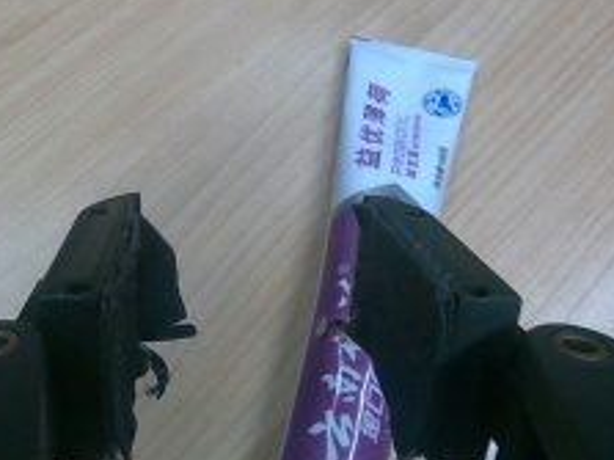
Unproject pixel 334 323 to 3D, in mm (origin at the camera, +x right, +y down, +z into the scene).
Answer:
(7, 27, 176)

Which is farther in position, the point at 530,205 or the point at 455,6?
the point at 455,6

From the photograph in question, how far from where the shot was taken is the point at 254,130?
220 millimetres

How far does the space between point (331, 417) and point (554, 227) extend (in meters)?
0.10

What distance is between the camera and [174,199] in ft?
0.69

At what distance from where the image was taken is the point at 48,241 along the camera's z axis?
19.9 cm

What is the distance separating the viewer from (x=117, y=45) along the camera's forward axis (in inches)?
8.91

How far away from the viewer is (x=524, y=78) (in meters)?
0.24

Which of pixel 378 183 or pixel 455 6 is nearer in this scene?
pixel 378 183

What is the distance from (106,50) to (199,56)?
37mm

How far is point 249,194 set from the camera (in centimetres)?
21.2

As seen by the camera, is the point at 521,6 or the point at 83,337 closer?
the point at 83,337

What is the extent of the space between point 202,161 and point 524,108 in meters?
0.12

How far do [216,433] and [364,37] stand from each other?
155 millimetres

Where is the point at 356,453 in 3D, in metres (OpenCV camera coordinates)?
(0.012, 0.059, 0.163)

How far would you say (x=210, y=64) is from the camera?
227 millimetres

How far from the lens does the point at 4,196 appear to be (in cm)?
20.3
